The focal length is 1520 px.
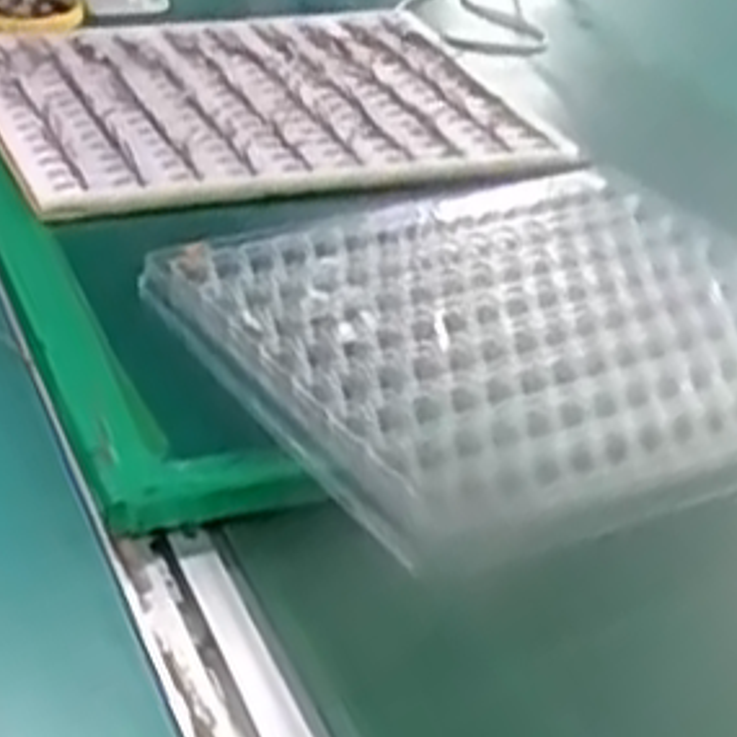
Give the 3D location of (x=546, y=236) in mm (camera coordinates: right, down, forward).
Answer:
(91, -67, 779)

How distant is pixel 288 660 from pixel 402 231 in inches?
10.53

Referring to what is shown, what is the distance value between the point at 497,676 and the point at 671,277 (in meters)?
0.276

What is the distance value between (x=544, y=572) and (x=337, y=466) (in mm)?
91

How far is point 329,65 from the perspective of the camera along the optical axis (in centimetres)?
99.8

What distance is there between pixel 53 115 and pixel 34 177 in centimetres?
9.7

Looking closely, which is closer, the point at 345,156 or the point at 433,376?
the point at 433,376

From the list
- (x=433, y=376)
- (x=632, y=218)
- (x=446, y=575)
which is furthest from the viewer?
(x=632, y=218)

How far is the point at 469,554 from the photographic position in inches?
22.80

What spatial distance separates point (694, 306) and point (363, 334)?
0.560ft

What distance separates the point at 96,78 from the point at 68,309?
29.0 centimetres

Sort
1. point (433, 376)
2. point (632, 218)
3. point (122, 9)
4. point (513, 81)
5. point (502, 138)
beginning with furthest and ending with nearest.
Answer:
point (513, 81) > point (122, 9) > point (502, 138) > point (632, 218) > point (433, 376)

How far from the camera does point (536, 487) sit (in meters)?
0.599

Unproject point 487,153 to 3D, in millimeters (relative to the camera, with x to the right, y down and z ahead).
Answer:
(70, -126, 894)

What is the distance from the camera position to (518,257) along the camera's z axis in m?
0.750

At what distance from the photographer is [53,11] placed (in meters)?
1.096

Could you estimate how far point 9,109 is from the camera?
89.4cm

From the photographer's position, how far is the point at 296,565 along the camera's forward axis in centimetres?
58.8

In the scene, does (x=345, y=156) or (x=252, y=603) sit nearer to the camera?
(x=252, y=603)

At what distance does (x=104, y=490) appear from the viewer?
573mm

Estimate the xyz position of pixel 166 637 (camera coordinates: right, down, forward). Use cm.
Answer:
(-7.0, 9.3, 52.6)

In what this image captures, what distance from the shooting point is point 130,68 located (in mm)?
980

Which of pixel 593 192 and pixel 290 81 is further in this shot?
pixel 290 81
